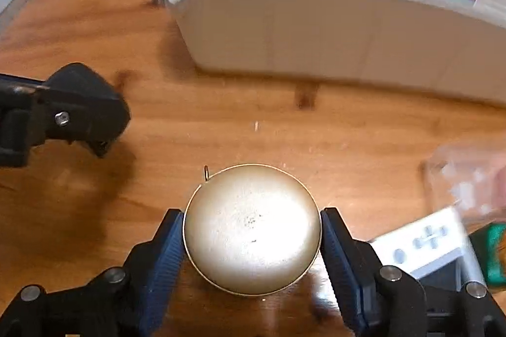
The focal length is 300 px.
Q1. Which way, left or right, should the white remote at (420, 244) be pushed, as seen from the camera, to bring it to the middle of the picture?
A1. left

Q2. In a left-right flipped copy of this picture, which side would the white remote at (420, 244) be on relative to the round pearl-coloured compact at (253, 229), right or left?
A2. left

